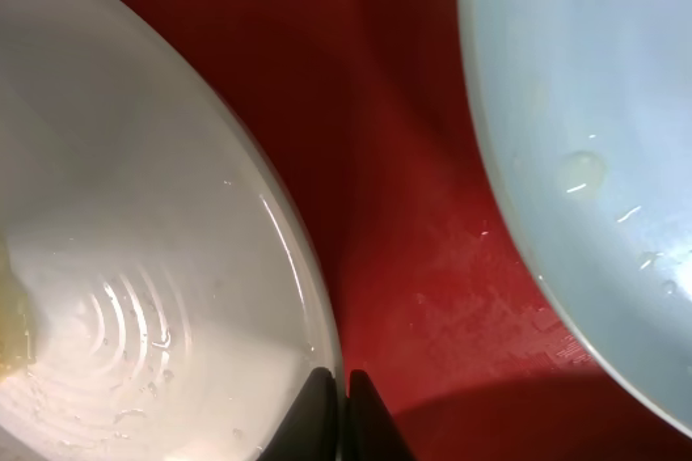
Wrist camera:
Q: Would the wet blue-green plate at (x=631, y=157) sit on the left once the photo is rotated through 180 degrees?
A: Yes
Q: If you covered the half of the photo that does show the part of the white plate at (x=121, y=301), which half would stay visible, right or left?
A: Right
